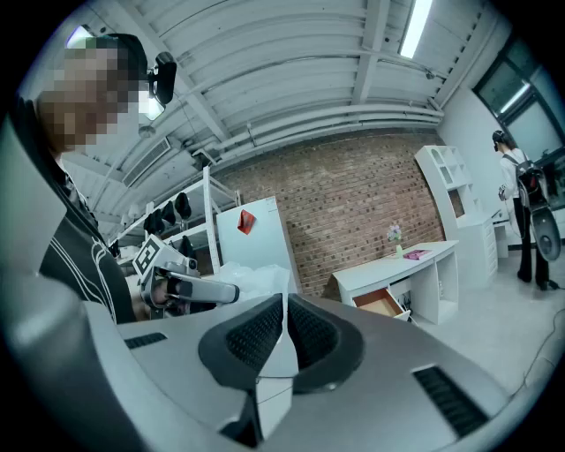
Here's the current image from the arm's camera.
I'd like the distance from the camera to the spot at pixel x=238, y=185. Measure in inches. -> 75.0 inches
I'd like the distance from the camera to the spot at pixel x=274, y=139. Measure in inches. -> 65.5 inches
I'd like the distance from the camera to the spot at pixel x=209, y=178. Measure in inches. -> 46.2 inches
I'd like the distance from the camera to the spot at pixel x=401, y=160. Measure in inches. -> 62.1 inches
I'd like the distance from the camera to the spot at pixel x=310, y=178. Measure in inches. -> 68.6 inches
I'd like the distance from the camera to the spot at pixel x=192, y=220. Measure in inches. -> 72.3 inches
